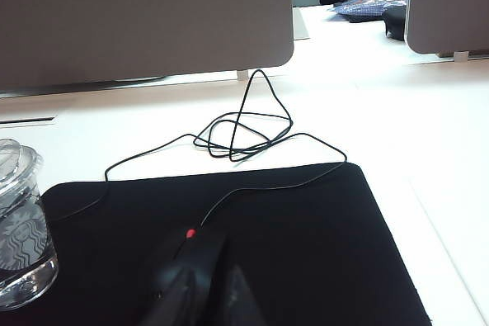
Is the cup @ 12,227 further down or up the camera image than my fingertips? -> Up.
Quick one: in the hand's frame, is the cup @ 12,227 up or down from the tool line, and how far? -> 0.113 metres down.
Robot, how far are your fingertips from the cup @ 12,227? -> 0.234 metres.
